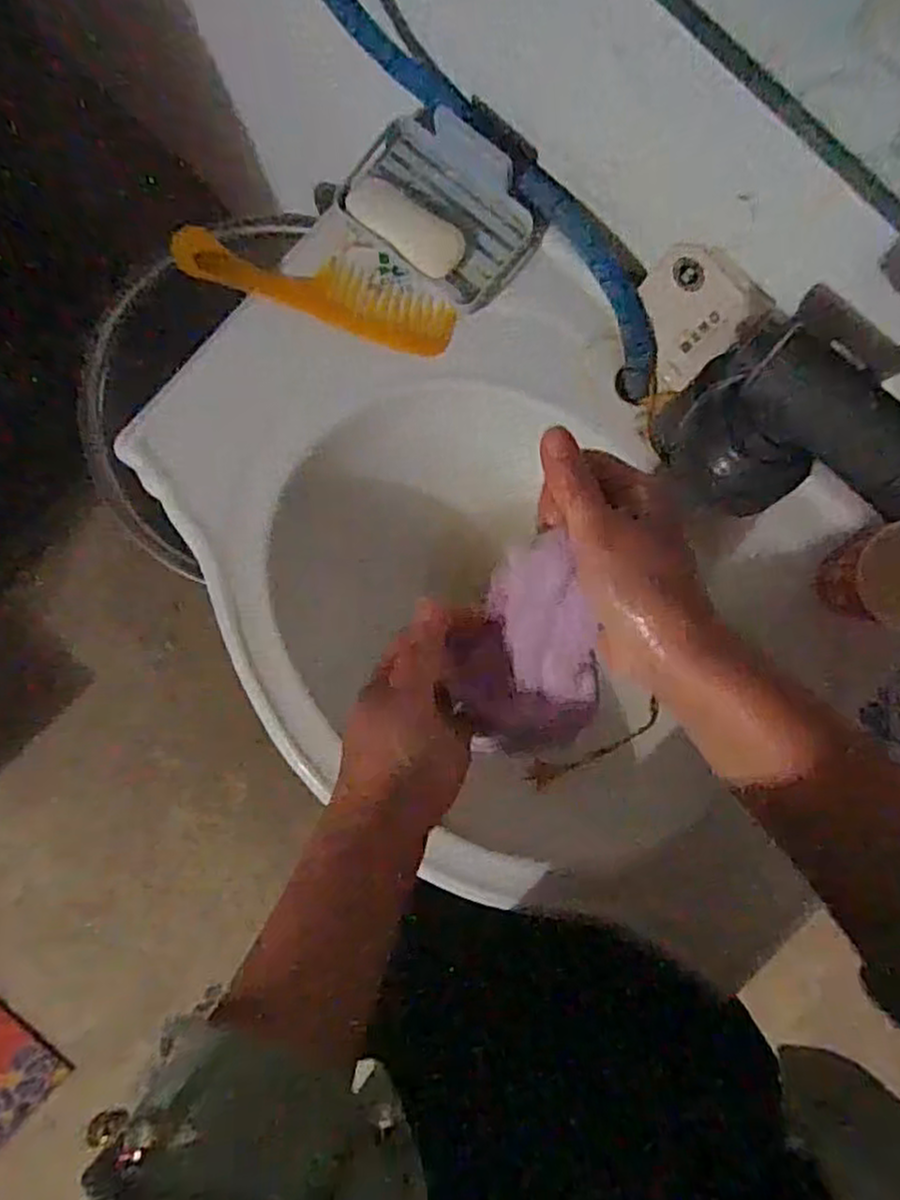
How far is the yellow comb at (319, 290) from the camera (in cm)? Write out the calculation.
Edges: (171, 236), (451, 337)
Real size: about 21.6 cm
Apparent size = sqrt((451 - 171)^2 + (337 - 236)^2) = 298 px
Focal length: about 730 px
Depth = focal length * real size / apparent size = 730 * 21.6 / 298 = 52.9 cm
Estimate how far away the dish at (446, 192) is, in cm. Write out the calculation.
Edges: (373, 143), (523, 262)
Real size: about 13.7 cm
Apparent size = sqrt((523 - 373)^2 + (262 - 143)^2) = 191 px
Depth = focal length * real size / apparent size = 730 * 13.7 / 191 = 52.4 cm
